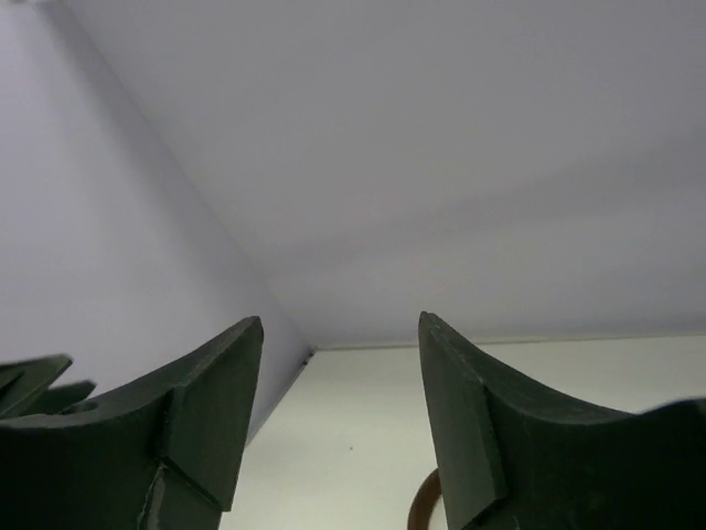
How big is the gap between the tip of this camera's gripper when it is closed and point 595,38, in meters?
0.51

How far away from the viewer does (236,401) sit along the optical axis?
0.379ft

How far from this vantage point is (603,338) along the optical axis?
70.7cm

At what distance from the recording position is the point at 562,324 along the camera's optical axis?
73.2 cm

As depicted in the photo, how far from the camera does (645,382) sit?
578 mm

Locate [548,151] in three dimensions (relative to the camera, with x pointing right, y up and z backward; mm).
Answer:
(257, 154, -575)

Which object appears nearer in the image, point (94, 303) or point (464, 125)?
point (464, 125)

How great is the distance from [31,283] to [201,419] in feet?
2.75

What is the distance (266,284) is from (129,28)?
1.945 feet

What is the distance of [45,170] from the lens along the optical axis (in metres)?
0.78

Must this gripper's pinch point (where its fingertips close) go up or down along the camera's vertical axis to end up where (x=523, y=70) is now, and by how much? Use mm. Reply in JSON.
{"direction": "up", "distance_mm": 263}

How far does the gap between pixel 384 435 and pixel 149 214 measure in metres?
0.64

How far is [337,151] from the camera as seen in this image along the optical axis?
74.0 centimetres

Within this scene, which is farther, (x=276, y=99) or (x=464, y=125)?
(x=276, y=99)

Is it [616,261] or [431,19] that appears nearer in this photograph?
[431,19]

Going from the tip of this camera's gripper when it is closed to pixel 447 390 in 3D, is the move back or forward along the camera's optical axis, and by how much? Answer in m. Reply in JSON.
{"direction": "back", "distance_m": 0.044}

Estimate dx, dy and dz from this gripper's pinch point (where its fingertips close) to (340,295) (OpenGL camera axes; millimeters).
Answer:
(-28, -41, -822)

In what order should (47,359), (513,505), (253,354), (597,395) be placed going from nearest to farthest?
(513,505) → (253,354) → (47,359) → (597,395)

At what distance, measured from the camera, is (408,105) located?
2.069 feet

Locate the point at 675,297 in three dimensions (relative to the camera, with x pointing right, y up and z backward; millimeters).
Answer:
(454, -42, -610)

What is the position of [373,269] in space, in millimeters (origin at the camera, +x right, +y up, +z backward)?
(36, -3, -871)

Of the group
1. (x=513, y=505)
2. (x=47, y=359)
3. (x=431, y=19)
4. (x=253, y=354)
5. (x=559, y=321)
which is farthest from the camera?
(x=559, y=321)

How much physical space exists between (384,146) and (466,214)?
0.555ft

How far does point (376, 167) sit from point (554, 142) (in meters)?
0.27

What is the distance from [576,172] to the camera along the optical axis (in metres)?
0.57

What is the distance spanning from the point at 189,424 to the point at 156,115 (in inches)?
38.16

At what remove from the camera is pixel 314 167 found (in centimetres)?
78.3
